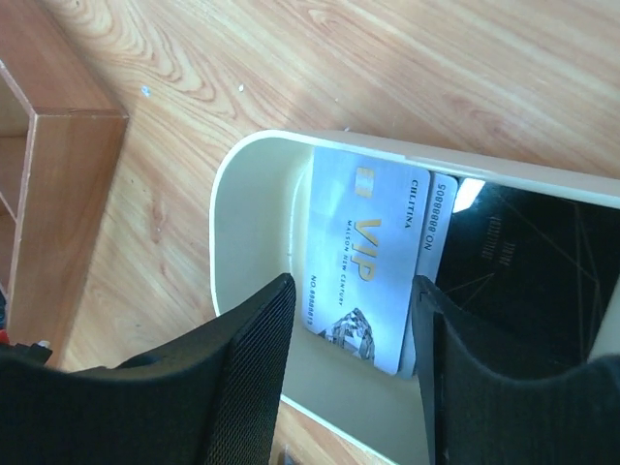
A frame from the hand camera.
To blur out the black card at <536, 263> for privacy, which half of the image can stay sharp, left or right?
A) left
B) right

A) left

Would the black card at <536, 263> have to move rightward in the image to sit directly above or below the silver VIP card at <360, 256>?
A) no
B) yes

A) no

